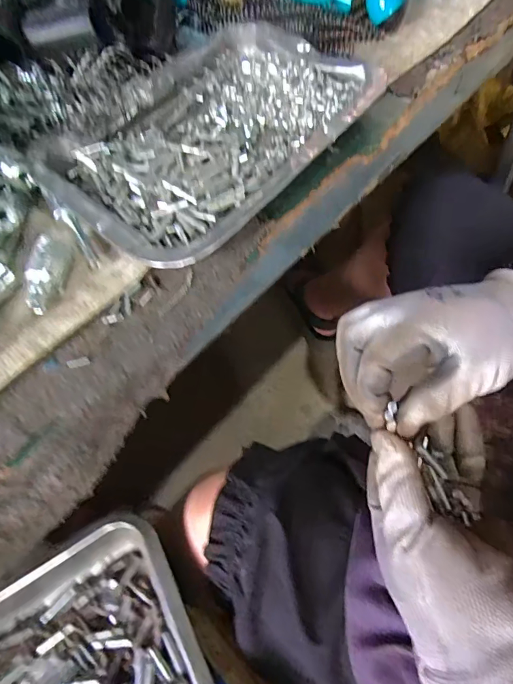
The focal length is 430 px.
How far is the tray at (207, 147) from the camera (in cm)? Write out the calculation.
Edge pixels: (103, 238), (365, 62)
Actual size ≈ 25.4 cm
Size in pixels = √((365 - 103)² + (238 - 62)²) = 316 px
Depth = focal length · actual size / size in pixels = 430 · 25.4 / 316 = 34.6 cm
